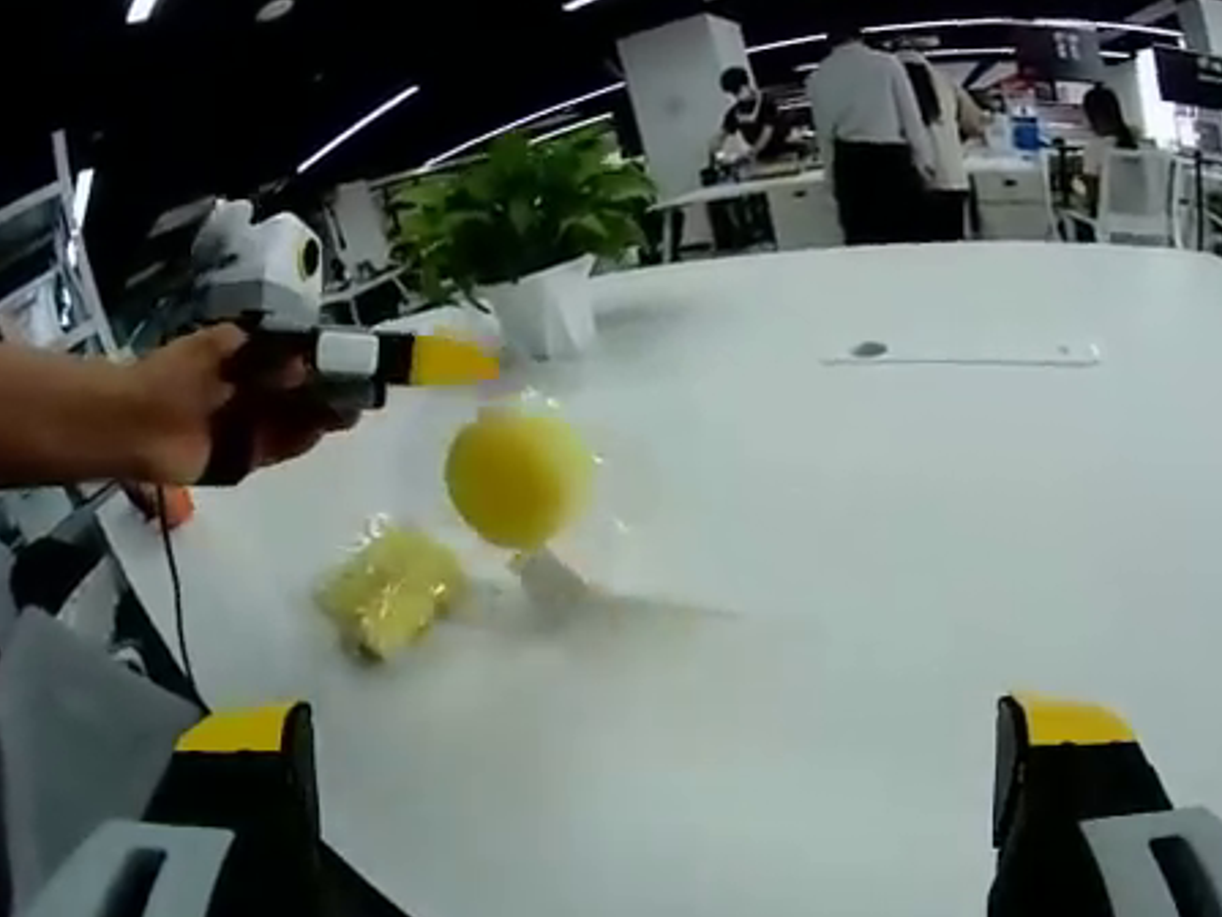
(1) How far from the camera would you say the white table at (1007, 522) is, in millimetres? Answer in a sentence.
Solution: In camera coordinates, the white table at (1007, 522) has a depth of 301 mm.
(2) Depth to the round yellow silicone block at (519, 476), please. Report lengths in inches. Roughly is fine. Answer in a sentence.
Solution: The round yellow silicone block at (519, 476) sits 11 in from the camera.
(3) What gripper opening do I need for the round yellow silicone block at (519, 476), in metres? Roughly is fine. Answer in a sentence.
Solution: The round yellow silicone block at (519, 476) measures 0.08 m across.
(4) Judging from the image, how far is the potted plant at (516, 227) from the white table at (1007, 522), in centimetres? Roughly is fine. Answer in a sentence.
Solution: As the crow flies, the potted plant at (516, 227) to the white table at (1007, 522) is 65 cm.
